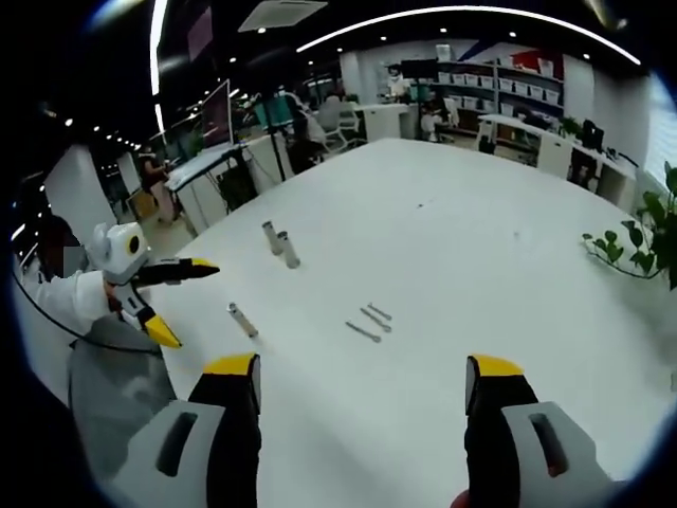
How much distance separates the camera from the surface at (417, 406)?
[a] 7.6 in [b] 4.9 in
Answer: a
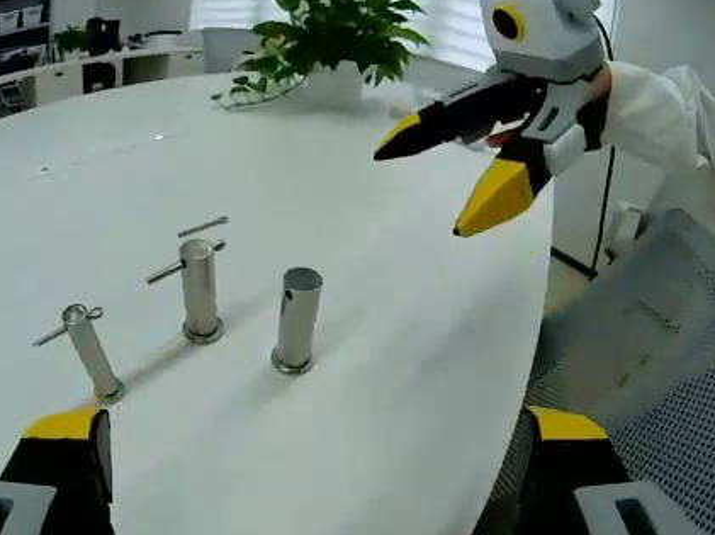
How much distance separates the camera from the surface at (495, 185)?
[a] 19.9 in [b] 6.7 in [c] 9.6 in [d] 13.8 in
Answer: b
